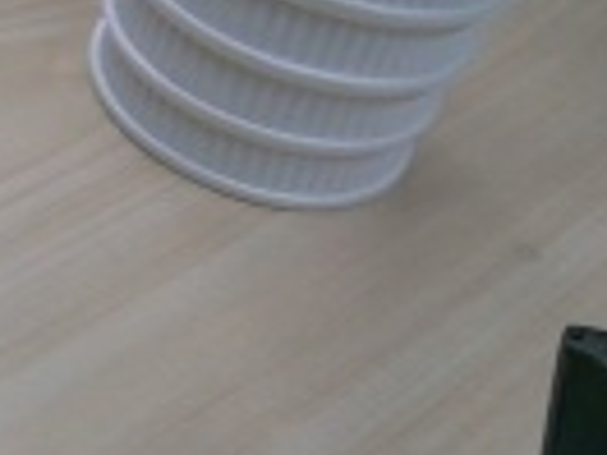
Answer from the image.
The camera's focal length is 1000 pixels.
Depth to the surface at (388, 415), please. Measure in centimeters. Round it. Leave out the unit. 19
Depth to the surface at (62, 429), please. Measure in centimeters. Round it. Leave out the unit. 16
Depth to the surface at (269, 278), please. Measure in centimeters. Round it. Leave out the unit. 20
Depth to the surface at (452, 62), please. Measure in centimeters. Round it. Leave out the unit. 22
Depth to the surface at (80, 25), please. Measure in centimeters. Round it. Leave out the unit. 25
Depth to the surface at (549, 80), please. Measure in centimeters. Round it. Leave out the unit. 31
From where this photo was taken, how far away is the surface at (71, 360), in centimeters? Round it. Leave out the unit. 17
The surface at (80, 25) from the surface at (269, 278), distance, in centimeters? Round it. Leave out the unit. 9
